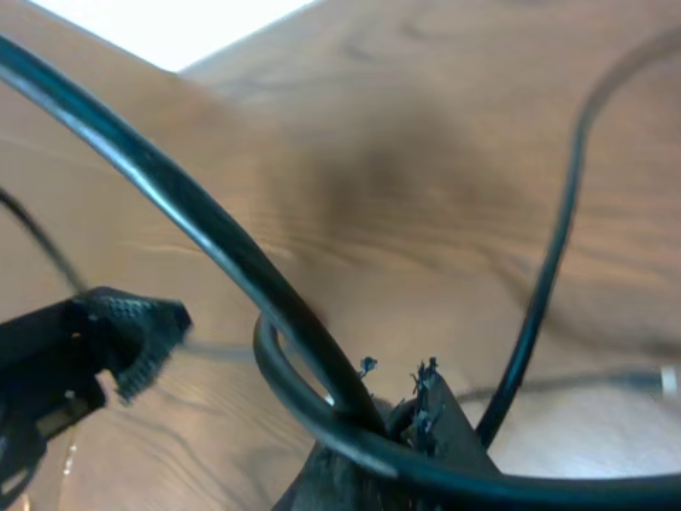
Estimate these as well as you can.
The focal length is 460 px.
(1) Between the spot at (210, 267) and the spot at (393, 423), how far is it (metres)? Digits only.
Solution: 0.575
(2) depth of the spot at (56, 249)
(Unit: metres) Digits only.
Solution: 0.793
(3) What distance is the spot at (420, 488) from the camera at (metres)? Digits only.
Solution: 0.060
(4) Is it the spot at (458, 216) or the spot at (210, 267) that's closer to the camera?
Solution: spot at (458, 216)
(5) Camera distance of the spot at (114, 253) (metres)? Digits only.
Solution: 0.853
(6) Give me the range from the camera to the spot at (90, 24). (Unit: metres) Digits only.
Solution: 0.798
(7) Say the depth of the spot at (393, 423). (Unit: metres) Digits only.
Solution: 0.080
